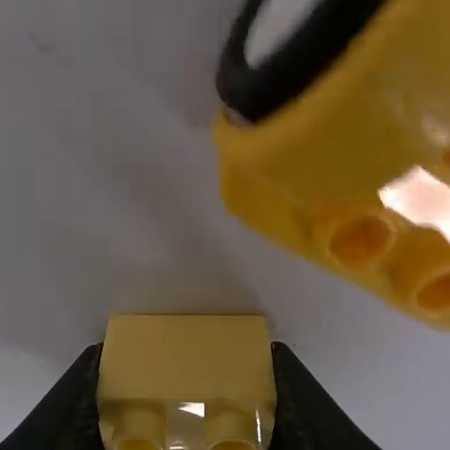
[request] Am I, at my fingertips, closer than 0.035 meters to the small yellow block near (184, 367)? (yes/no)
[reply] yes
